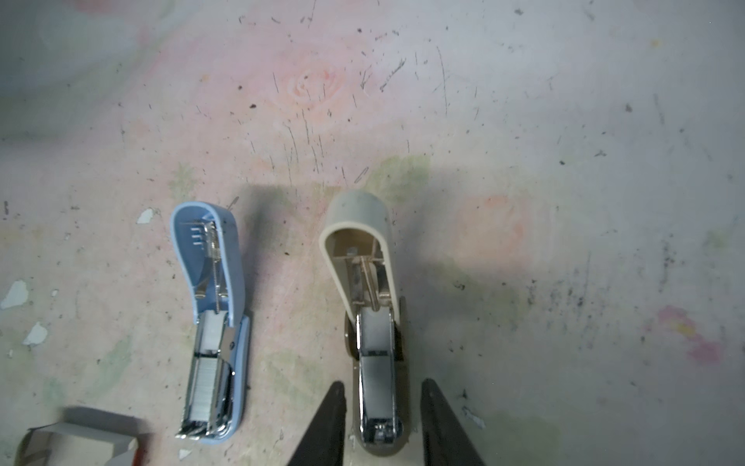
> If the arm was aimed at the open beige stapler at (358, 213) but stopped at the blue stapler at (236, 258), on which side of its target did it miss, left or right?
left
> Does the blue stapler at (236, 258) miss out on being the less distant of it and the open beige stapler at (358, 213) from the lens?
yes
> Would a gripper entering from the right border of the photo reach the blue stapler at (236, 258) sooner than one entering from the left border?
no
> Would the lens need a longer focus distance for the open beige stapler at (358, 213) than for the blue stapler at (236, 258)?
no
